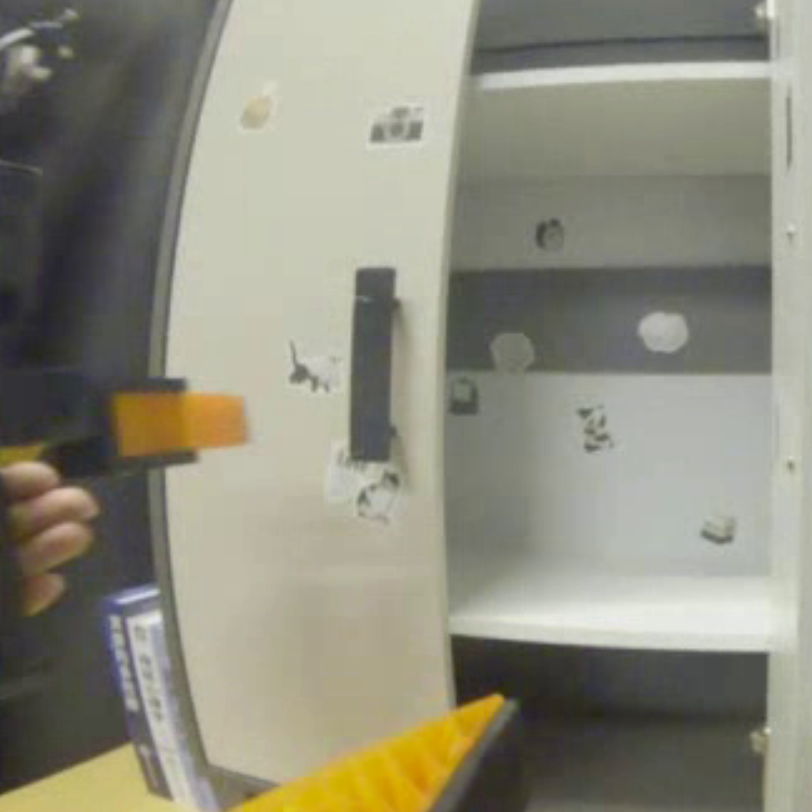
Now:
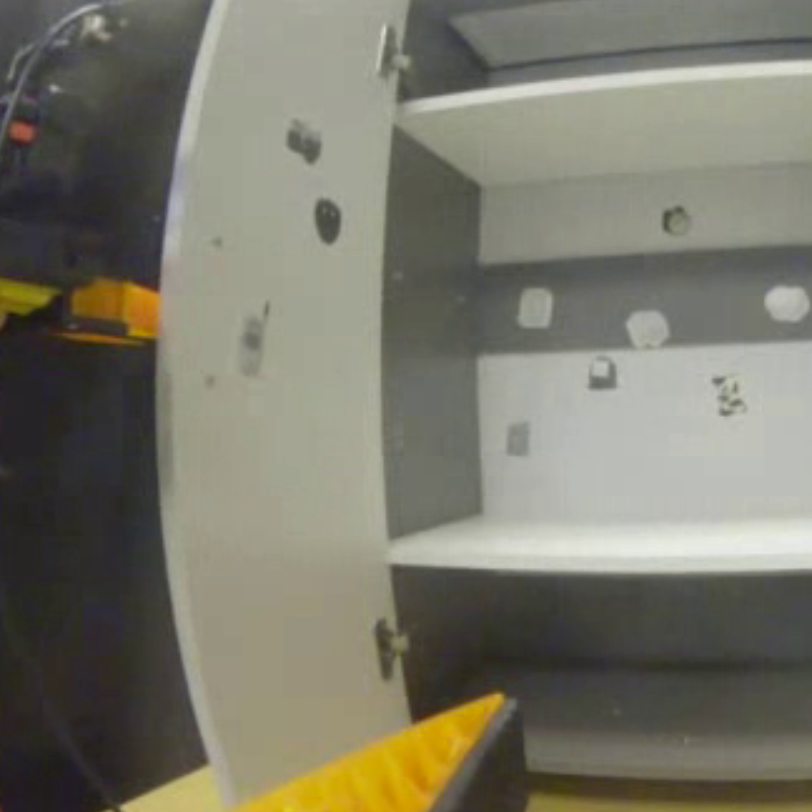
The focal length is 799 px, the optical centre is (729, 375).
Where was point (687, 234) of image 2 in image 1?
[561, 250]
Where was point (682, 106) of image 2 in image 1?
[534, 113]
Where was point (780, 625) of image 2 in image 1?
[645, 675]
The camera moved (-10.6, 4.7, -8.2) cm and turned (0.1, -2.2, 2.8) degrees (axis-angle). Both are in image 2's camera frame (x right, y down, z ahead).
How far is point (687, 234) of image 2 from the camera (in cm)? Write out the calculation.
In image 1: (561, 250)
Lens distortion: too large to triangulate
Depth ≈ 92.1 cm
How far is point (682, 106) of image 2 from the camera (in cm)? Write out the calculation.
In image 1: (534, 113)
Lens distortion: too large to triangulate
Depth ≈ 71.1 cm
